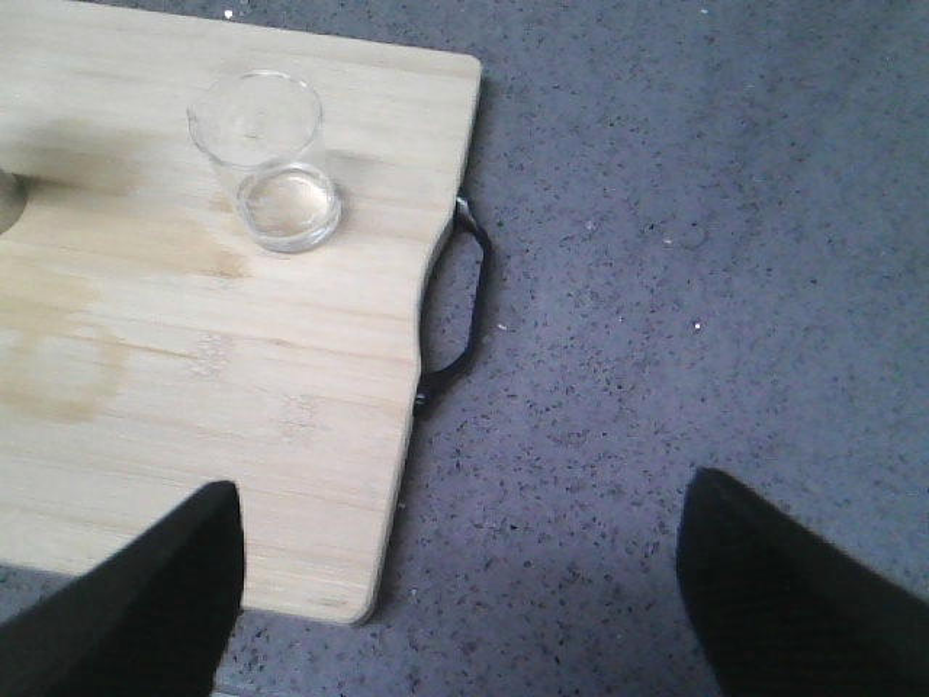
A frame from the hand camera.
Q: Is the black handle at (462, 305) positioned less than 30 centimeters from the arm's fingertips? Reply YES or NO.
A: YES
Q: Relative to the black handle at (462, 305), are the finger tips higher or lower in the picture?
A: lower
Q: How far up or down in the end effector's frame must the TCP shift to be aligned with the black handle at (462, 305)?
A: 3.1 centimeters down
